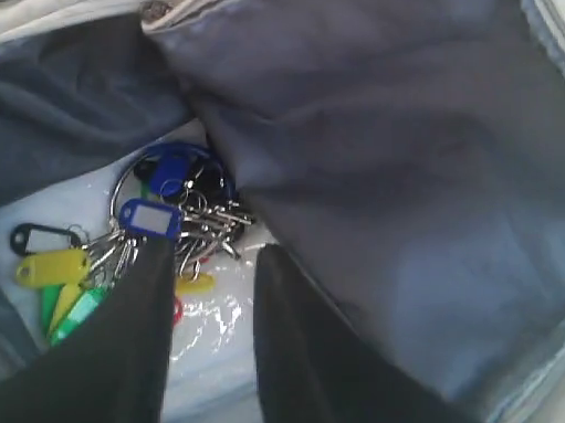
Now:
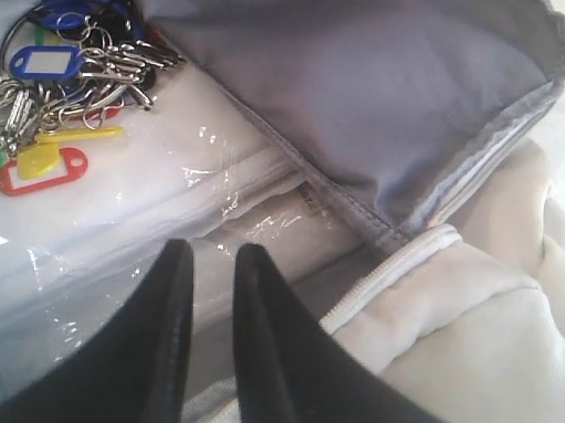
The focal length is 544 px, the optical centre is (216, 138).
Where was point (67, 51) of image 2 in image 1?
[168, 212]
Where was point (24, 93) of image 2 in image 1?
[131, 242]
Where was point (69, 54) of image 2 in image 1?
[169, 216]
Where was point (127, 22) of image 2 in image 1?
[221, 179]
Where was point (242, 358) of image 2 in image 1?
on the gripper
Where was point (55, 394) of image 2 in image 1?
on the gripper
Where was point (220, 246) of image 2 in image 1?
hidden
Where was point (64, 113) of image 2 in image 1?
hidden
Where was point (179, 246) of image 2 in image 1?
on the gripper
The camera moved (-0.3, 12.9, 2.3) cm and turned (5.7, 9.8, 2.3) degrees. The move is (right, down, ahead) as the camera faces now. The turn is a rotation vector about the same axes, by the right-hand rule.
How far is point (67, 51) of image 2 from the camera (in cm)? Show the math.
Same point in image 1: (168, 212)
Lens distortion: small
Corrected for the turn = (168, 212) rotated by (-5.7, -9.8, -2.3) degrees = (74, 275)
Disparity in y = 275 − 51 = 224 px
Pixels from centre = 275 − 138 = 137 px
Depth = (focal length × move down − pixels from centre × move ahead) ÷ disparity = (544 × 12.9 − 137 × 2.3) ÷ 224 = (7017.6 − 315.1) ÷ 224 = 6702.5 ÷ 224 = 29.9 cm
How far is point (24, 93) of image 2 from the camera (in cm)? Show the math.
Same point in image 1: (131, 242)
Lens distortion: small
Corrected for the turn = (131, 242) rotated by (-5.7, -9.8, -2.3) degrees = (34, 311)
Disparity in y = 311 − 93 = 218 px
Pixels from centre = 311 − 138 = 173 px
Depth = (focal length × move down − pixels from centre × move ahead) ÷ disparity = (544 × 12.9 − 173 × 2.3) ÷ 218 = (7017.6 − 397.9) ÷ 218 = 6619.7 ÷ 218 = 30.4 cm
